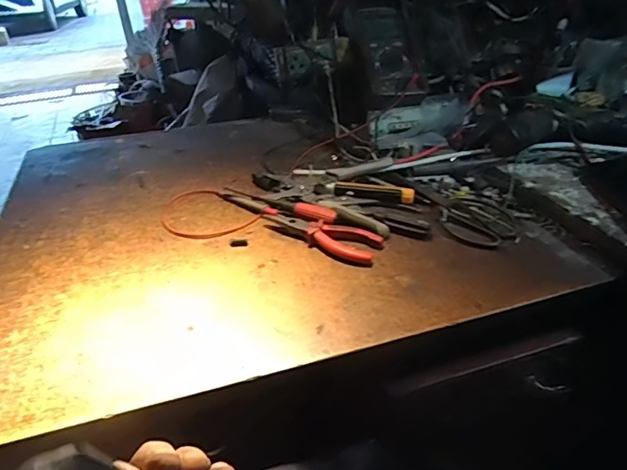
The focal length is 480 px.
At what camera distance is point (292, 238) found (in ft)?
1.877

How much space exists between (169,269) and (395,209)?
0.931ft

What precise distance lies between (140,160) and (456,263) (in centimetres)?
51.9

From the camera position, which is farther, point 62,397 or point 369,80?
point 369,80

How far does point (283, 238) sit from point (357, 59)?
390 mm

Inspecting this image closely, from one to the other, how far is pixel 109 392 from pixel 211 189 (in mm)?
341

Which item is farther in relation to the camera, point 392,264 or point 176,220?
point 176,220

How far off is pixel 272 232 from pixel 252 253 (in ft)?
0.154

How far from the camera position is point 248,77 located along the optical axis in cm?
141.6

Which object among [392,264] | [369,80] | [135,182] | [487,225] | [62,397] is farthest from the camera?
[369,80]

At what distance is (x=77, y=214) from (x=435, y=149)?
0.510 m

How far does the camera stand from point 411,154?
0.733 metres

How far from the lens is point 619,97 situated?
2.582ft

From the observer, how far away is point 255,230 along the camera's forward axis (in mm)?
592

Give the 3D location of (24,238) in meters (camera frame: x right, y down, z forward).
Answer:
(-0.341, 0.005, 0.580)

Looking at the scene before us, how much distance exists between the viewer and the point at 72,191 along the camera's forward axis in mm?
685

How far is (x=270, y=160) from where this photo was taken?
75.5cm

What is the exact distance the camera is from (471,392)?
785 mm

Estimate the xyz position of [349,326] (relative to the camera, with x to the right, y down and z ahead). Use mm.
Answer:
(34, 87, 453)

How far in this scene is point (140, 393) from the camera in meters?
0.391

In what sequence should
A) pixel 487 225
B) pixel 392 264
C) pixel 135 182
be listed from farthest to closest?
pixel 135 182 → pixel 487 225 → pixel 392 264

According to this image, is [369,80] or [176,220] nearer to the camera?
[176,220]

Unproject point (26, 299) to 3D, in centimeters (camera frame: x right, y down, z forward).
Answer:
(-28.6, 6.4, 48.9)
